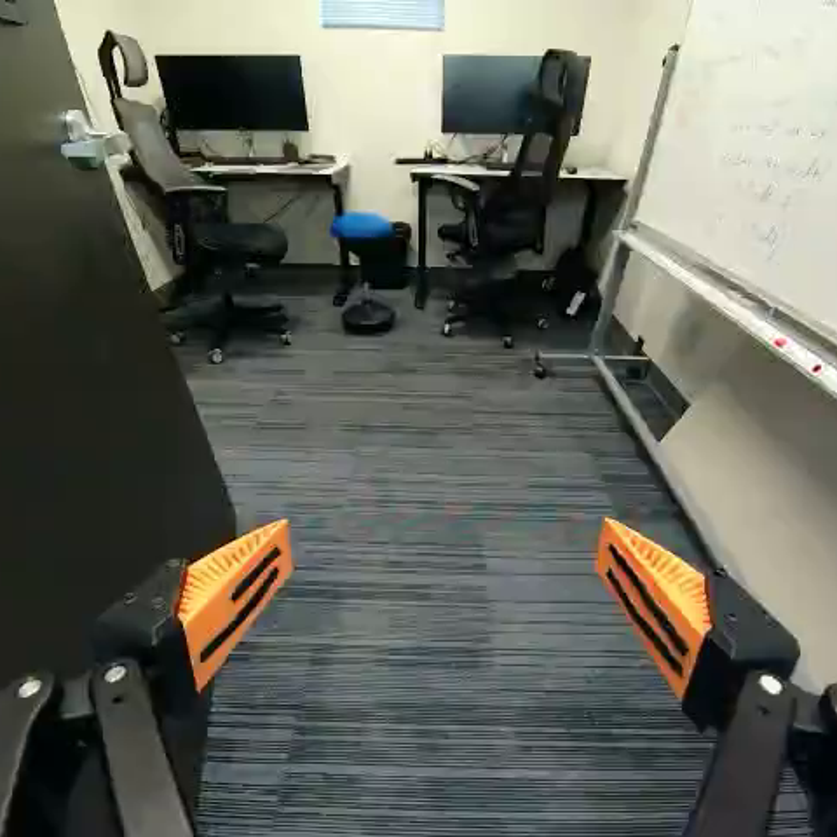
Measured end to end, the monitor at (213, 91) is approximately 0.81 metres.
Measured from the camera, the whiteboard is 0.84 metres away.
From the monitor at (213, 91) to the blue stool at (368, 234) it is 1.39 metres.
